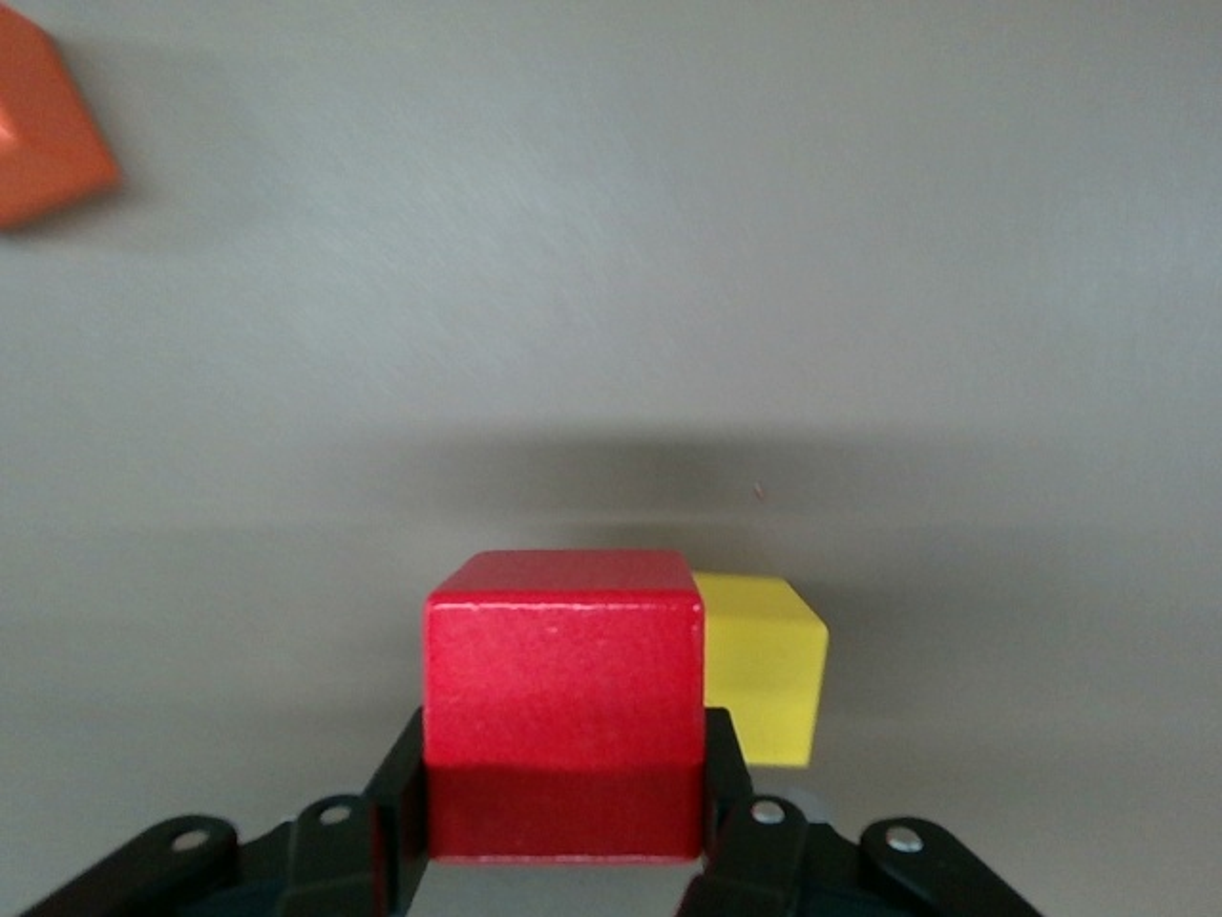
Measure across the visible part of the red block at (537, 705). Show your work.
Physical size ≈ 4.9 cm
Opposite edges: (424, 705), (703, 705)
Apparent size = 703 - 424 = 279 px
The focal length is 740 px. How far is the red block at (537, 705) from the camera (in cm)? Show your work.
Depth = focal length × physical size / apparent size = 740 × 4.9 / 279 = 13.0 cm
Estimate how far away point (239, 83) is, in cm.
23.5
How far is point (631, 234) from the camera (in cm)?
25.2
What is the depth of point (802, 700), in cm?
21.7
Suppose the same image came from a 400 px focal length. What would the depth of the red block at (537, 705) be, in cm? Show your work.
Depth = focal length × physical size / apparent size = 400 × 4.9 / 279 = 7.0 cm
